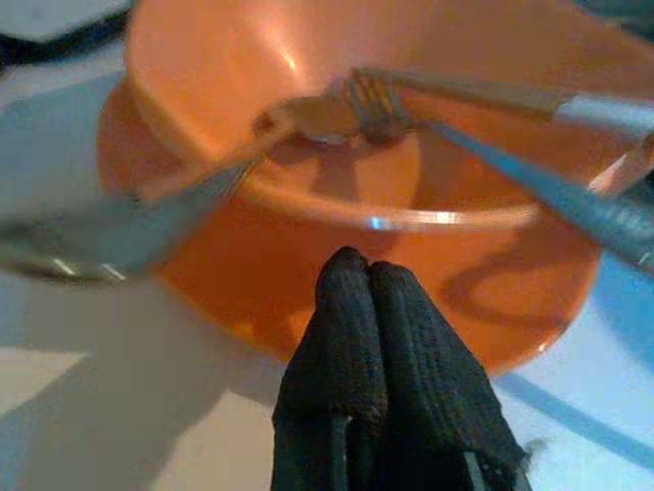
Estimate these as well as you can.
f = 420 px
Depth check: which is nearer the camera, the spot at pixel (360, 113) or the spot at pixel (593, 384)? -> The spot at pixel (593, 384).
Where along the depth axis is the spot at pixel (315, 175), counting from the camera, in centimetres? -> 16.7 centimeters.
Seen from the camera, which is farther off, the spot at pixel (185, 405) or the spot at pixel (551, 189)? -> The spot at pixel (185, 405).
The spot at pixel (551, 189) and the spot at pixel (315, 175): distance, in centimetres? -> 9.3 centimeters.
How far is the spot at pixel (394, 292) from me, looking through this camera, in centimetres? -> 7.5 centimeters.
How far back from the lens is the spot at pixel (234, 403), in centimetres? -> 13.0 centimeters.
